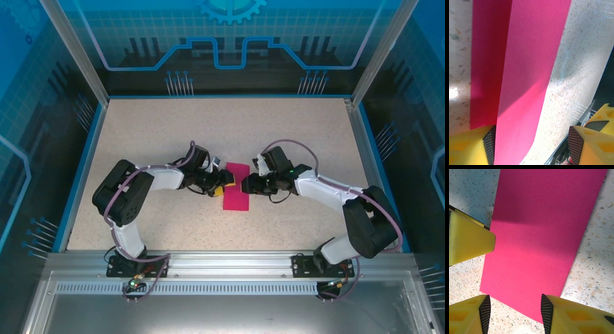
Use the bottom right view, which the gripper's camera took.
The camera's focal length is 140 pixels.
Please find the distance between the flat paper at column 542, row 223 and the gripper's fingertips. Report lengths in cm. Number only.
8.7
